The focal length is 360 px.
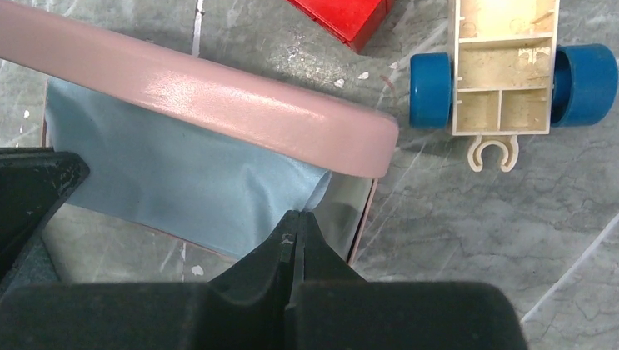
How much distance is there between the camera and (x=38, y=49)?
8.9 centimetres

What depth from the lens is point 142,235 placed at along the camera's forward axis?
19.7cm

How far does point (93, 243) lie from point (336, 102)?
188mm

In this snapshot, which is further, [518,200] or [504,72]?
[518,200]

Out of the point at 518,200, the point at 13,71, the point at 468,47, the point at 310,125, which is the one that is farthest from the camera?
the point at 13,71

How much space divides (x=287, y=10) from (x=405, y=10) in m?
0.050

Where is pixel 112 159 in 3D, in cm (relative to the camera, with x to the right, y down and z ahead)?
(-9.1, -0.7, 16.6)

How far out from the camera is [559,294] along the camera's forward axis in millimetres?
154

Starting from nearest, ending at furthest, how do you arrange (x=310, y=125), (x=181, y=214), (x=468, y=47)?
1. (x=310, y=125)
2. (x=468, y=47)
3. (x=181, y=214)

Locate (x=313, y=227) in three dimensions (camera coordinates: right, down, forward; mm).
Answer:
(1, 18, 122)

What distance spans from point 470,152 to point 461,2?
5.3 centimetres

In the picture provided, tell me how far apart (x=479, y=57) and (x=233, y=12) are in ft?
0.345

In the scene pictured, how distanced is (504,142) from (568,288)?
7.5 centimetres

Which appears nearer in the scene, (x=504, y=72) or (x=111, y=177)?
(x=504, y=72)

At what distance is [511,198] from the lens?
15.0 cm

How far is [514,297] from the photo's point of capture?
158 mm

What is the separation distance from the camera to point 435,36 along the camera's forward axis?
0.475ft

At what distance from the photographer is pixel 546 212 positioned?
14.9 centimetres

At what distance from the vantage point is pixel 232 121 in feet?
0.269

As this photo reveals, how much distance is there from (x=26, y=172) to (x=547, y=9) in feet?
0.651

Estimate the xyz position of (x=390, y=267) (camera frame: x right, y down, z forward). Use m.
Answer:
(0.038, 0.043, 0.168)

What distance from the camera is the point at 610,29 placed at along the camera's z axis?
0.131 metres

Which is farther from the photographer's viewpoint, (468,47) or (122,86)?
(468,47)
